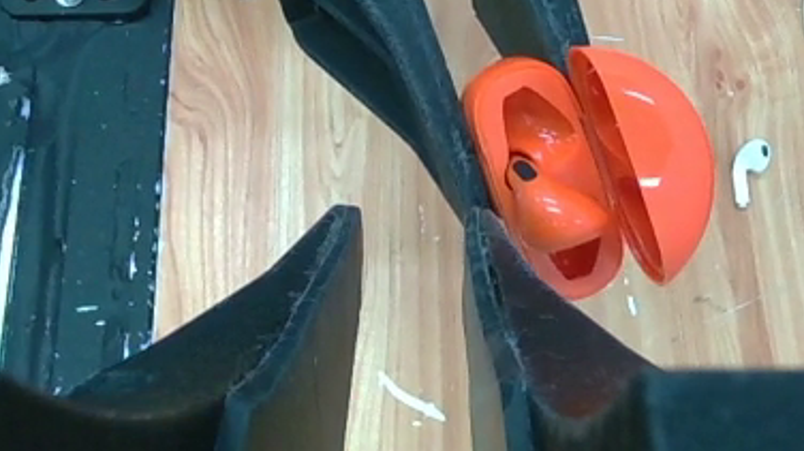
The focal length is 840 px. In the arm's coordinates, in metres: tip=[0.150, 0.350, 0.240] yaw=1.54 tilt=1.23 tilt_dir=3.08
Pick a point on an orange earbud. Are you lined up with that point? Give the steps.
Orange earbud: at (554, 216)
Spot straight below the gripper: (389, 350)
Offset right in the image ≈ 0.027 m
Offset up in the image ≈ 0.003 m
Image right, in the arm's axes = (cos(yaw), sin(yaw)) = (cos(1.54), sin(1.54)) = (0.031, 1.000)
Image up, in the arm's axes = (-sin(yaw), cos(yaw)) = (-1.000, 0.031)
Move = offset right × image right + offset up × image up = 0.027 × (0.031, 1.000) + 0.003 × (-1.000, 0.031) = (-0.002, 0.027) m
Target = tip + move = (0.150, 0.350) + (-0.002, 0.027) = (0.148, 0.377) m
Length of the move = √((-0.002)² + 0.027²) = 0.027 m
Lined up (within 0.02 m)? 0.027 ≥ 0.02, so no
